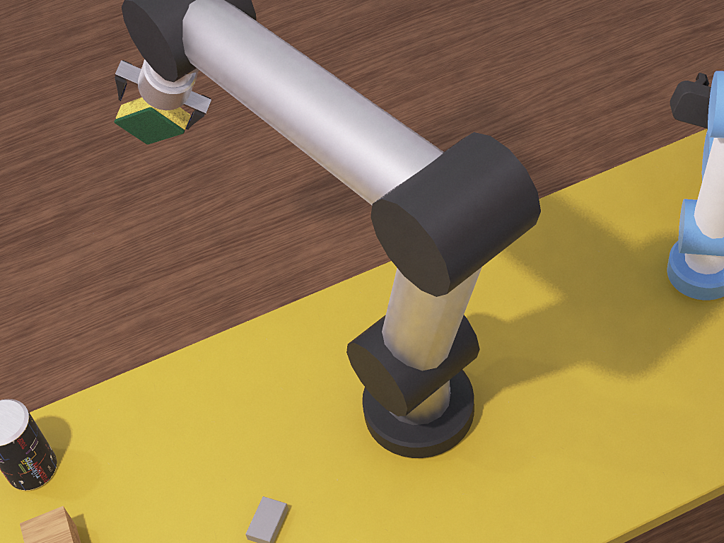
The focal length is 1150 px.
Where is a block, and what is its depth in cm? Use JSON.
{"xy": [266, 521], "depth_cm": 139.2}
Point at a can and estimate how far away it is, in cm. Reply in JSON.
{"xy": [23, 448], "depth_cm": 139.9}
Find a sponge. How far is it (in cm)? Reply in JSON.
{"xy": [151, 121], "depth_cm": 161.6}
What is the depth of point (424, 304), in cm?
117.0
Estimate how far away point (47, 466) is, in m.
1.457
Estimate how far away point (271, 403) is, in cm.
151.5
